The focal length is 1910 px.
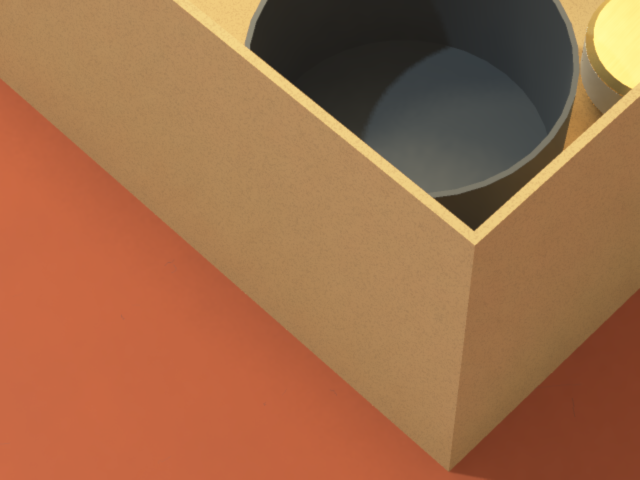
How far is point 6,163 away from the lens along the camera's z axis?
1.050m

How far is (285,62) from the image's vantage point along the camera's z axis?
3.426 ft

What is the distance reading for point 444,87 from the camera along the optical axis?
1.065 metres

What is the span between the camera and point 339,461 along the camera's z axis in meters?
0.955

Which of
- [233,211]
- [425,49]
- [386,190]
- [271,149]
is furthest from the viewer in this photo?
[425,49]

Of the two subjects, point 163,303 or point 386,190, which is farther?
point 163,303

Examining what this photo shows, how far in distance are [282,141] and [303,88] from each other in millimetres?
230

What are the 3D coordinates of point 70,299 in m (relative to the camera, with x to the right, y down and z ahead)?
(-0.132, 0.031, 1.005)

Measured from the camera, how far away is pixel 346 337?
93.7 cm

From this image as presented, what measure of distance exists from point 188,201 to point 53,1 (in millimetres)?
124

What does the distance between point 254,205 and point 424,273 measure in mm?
127

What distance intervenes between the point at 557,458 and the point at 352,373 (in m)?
0.111

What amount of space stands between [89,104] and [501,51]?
23.2cm

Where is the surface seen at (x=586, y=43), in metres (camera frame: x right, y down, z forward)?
(0.146, -0.108, 1.046)

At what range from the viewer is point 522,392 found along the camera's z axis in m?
0.961

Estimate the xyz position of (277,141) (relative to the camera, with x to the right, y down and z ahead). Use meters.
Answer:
(-0.019, -0.044, 0.844)

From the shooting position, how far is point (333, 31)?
1059mm

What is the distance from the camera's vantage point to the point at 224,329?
995 millimetres

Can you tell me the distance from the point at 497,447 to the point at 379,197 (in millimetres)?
209

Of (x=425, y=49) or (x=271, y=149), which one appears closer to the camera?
(x=271, y=149)

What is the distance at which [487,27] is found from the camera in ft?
3.446

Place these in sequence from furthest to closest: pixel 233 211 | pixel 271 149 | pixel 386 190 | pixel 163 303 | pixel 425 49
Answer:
1. pixel 425 49
2. pixel 163 303
3. pixel 233 211
4. pixel 271 149
5. pixel 386 190
